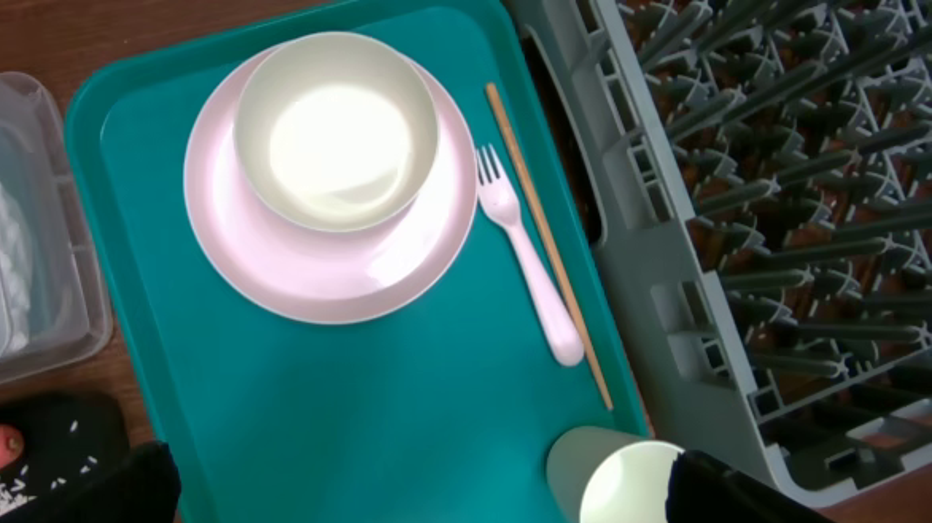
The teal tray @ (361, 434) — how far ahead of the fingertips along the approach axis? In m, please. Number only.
0.194
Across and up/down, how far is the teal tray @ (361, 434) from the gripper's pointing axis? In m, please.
left by 0.041; down by 0.167
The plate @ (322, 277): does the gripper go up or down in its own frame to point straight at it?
down
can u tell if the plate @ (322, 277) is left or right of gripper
left
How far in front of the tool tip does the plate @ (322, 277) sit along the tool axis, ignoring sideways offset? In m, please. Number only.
0.237
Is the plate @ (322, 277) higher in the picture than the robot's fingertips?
yes
